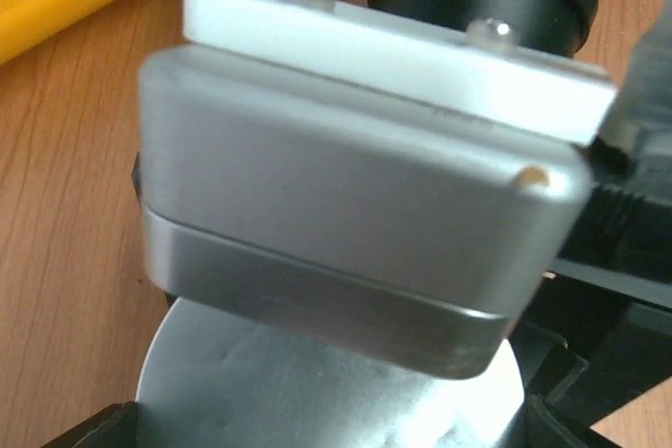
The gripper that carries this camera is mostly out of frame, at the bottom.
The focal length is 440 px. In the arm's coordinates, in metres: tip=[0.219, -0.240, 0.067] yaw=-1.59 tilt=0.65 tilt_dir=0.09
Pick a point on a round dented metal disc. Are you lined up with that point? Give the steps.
Round dented metal disc: at (280, 436)
Going straight down, the gripper lands at: (328, 433)
Error right in the image ≈ -0.009 m
Error up in the image ≈ 0.000 m
Image right, in the arm's axes = (cos(yaw), sin(yaw)) = (cos(-1.59), sin(-1.59)) = (-0.019, -1.000)
Image up, in the arm's axes = (-sin(yaw), cos(yaw)) = (1.000, -0.019)
Move = error right · image right + error up · image up = -0.009 · (-0.019, -1.000) + 0.000 · (1.000, -0.019) = (0.000, 0.009) m
Goal = tip + move = (0.219, -0.240) + (0.000, 0.009) = (0.219, -0.231) m
Length of the move = √(0.000² + 0.009²) = 0.009 m
Lined up (within 0.02 m)? 0.009 < 0.02, so yes
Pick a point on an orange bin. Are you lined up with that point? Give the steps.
Orange bin: at (3, 27)
Going straight down, the gripper lands at: (328, 433)
Error right in the image ≈ -0.133 m
Error up in the image ≈ 0.147 m
Image right, in the arm's axes = (cos(yaw), sin(yaw)) = (cos(-1.59), sin(-1.59)) = (-0.019, -1.000)
Image up, in the arm's axes = (-sin(yaw), cos(yaw)) = (1.000, -0.019)
Move = error right · image right + error up · image up = -0.133 · (-0.019, -1.000) + 0.147 · (1.000, -0.019) = (0.150, 0.130) m
Goal = tip + move = (0.219, -0.240) + (0.150, 0.130) = (0.369, -0.110) m
Length of the move = √(0.150² + 0.130²) = 0.198 m
Lined up (within 0.02 m)? 0.198 ≥ 0.02, so no
